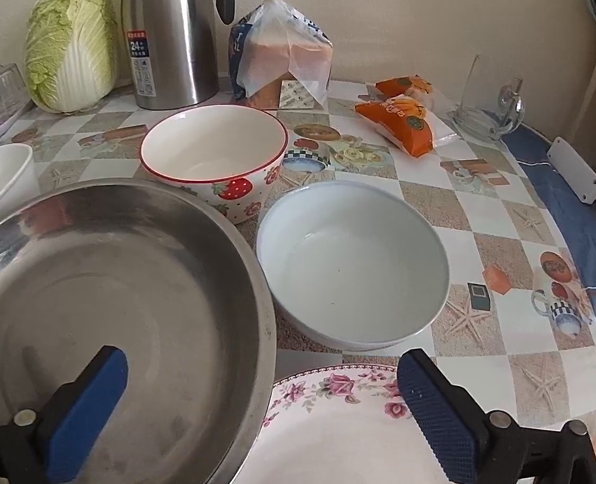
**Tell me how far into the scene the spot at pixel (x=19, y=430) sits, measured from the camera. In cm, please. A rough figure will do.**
~5 cm

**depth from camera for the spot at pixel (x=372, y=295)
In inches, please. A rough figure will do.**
~8 in

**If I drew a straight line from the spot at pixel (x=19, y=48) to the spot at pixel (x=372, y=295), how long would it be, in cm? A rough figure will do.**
~77 cm

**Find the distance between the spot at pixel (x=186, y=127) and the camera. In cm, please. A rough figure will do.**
~26 cm

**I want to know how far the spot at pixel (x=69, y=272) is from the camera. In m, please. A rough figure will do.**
~0.18 m

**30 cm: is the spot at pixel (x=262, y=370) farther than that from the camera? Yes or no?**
No

